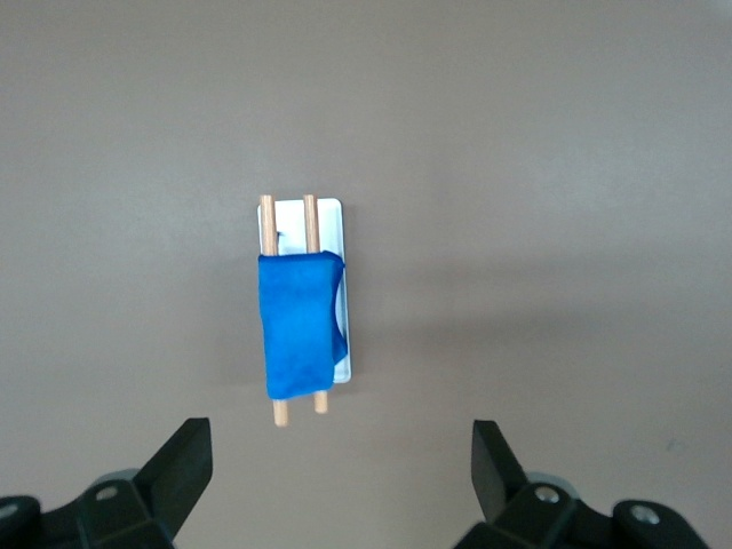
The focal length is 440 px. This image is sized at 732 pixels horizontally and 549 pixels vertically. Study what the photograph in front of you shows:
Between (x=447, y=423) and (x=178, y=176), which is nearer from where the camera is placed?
(x=178, y=176)

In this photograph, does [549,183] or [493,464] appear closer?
[493,464]

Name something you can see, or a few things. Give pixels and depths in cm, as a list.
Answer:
- rods (281, 412): 46.2 cm

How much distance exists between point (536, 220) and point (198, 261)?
442mm

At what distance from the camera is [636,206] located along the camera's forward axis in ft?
1.91

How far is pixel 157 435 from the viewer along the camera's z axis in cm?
58.2

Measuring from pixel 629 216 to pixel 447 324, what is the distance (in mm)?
280

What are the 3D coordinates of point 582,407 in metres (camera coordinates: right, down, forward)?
(0.291, 0.175, 0.602)

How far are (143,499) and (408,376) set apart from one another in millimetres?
496

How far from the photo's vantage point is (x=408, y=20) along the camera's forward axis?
0.55m

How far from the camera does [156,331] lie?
1.874ft

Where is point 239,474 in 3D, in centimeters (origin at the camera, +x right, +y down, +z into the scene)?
(-17.4, 26.1, 59.1)

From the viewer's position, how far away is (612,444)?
1.993 ft

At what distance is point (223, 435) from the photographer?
0.59 metres

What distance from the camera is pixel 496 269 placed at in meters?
0.58

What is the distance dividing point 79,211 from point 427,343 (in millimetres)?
476

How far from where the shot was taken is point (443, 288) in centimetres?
58.1
